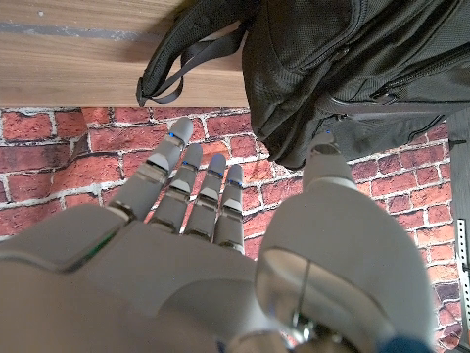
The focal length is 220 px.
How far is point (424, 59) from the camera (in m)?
0.177
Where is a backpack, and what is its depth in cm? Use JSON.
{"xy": [362, 68], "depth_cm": 18.8}
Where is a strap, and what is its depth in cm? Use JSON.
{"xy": [206, 50], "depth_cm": 30.7}
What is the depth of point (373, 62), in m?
0.181
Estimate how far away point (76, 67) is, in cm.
37.1
